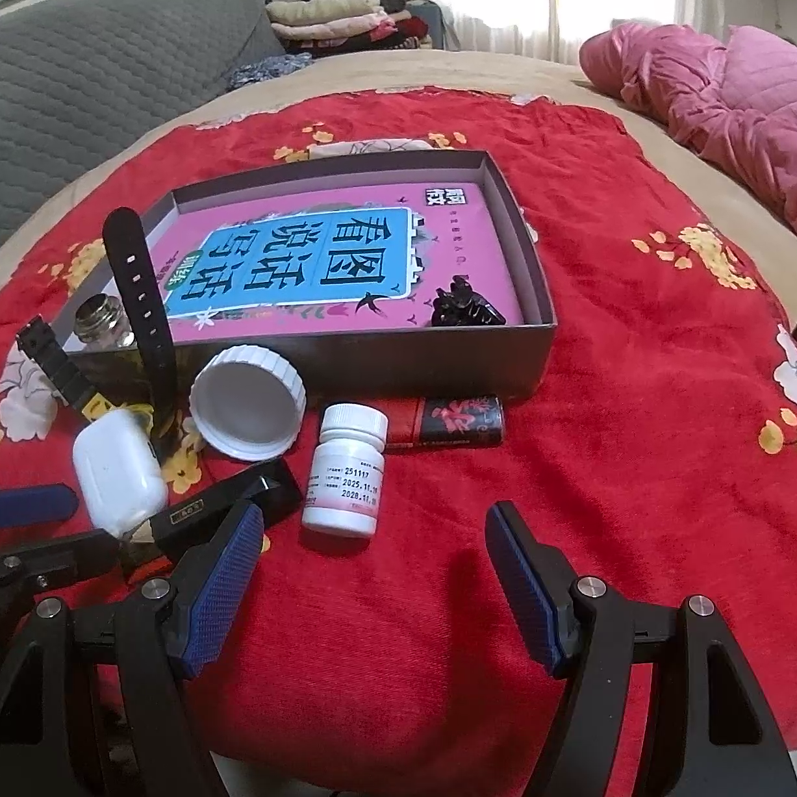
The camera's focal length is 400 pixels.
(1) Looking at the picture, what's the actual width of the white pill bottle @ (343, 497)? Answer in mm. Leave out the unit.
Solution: 26
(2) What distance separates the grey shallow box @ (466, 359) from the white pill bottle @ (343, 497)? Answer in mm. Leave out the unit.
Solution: 75
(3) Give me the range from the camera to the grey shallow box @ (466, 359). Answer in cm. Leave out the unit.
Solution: 16.2
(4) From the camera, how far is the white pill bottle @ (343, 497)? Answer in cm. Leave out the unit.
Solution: 13.4
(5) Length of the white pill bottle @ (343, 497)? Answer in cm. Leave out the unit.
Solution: 4.8
